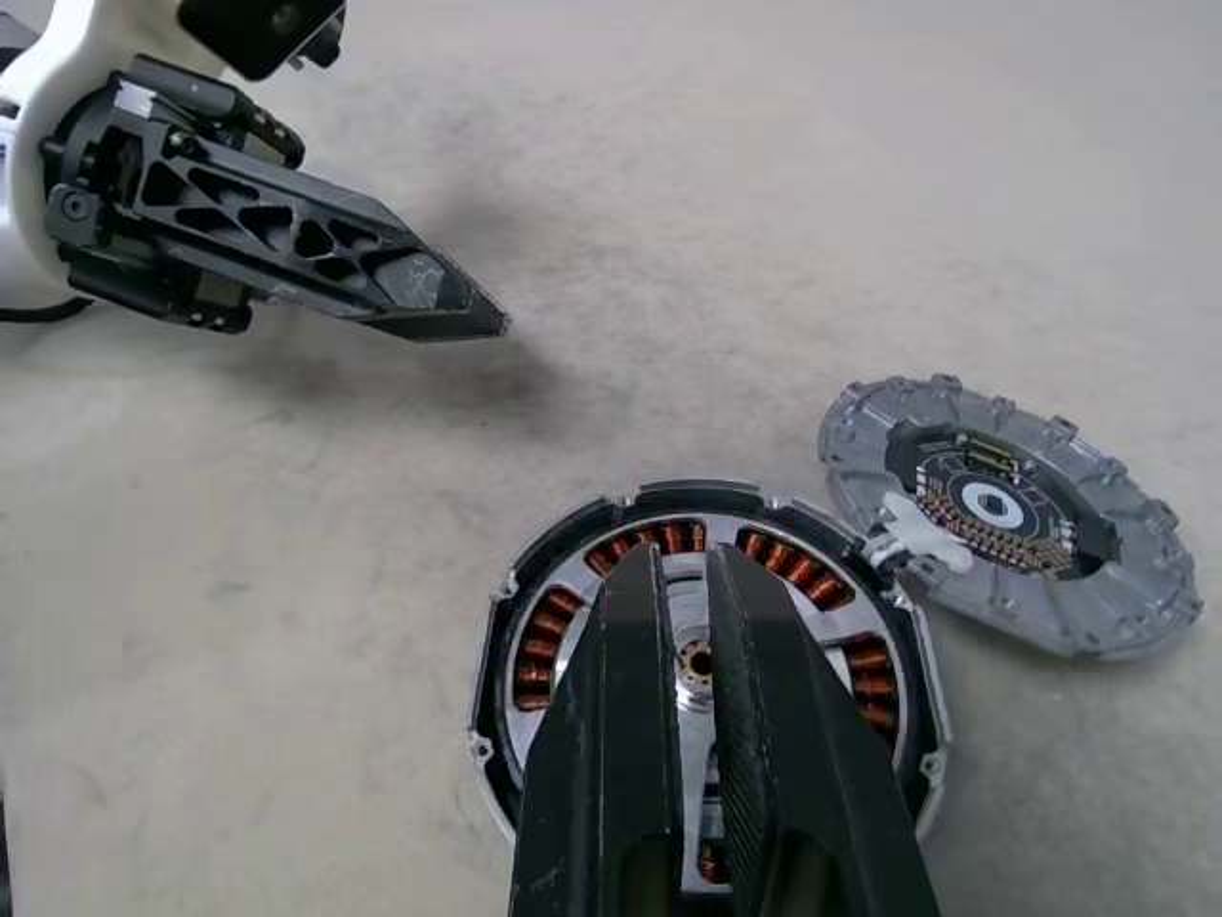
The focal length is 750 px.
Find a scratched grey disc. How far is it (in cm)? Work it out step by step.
Location: (1079, 572)
Edge pixels: (819, 441), (1195, 590)
Size in pixels = sqrt((1195 - 819)^2 + (590 - 441)^2) = 404 px
Actual size: about 8.8 cm
Depth = focal length * actual size / size in pixels = 750 * 8.8 / 404 = 16.3 cm
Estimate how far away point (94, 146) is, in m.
0.162
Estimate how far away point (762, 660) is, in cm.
7.6
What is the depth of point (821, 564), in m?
0.162
